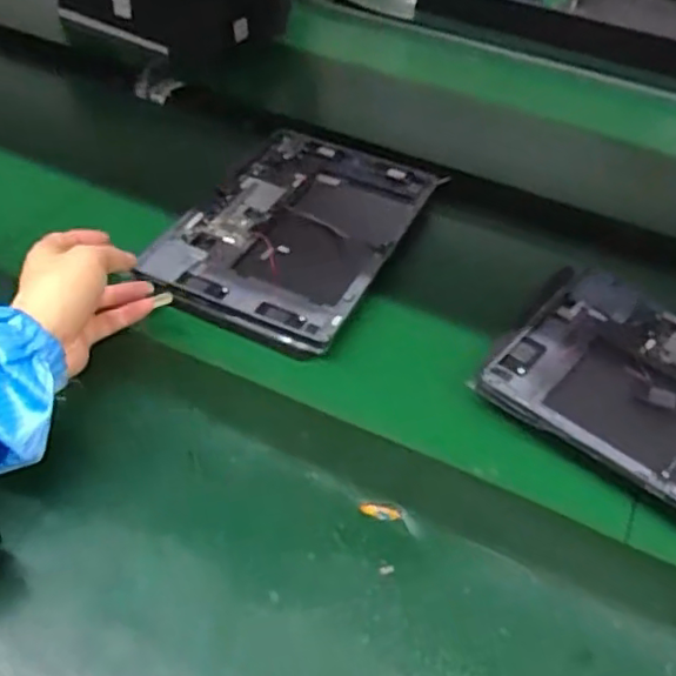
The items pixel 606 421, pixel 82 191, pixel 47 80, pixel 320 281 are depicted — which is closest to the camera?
pixel 606 421

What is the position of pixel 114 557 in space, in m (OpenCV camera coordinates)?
(-0.126, 0.124, 0.393)

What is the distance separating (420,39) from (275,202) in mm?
440

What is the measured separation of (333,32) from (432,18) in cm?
13.1

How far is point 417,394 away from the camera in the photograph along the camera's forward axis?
506 mm

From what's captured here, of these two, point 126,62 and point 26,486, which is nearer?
point 26,486

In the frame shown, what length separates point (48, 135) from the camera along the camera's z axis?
2.873 feet

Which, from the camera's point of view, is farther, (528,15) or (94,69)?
(528,15)

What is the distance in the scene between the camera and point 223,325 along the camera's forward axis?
20.95 inches

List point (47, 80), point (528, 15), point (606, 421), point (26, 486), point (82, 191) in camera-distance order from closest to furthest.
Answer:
point (26, 486)
point (606, 421)
point (82, 191)
point (47, 80)
point (528, 15)

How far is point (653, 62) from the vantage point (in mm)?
921

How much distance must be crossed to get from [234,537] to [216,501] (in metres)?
0.03

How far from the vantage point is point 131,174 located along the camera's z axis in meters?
0.89

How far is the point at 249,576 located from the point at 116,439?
12.6 cm

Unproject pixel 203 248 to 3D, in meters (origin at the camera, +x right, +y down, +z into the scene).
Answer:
(-0.108, -0.070, 0.577)

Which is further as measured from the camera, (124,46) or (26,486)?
(124,46)

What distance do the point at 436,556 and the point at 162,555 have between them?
0.16 meters

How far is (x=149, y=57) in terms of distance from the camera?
2.753 feet

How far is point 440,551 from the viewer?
41.6 cm

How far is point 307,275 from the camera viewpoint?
56.0cm

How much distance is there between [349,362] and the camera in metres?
0.52

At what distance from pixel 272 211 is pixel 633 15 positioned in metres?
0.72

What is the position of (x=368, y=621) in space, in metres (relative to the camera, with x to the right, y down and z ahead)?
(0.016, 0.153, 0.380)
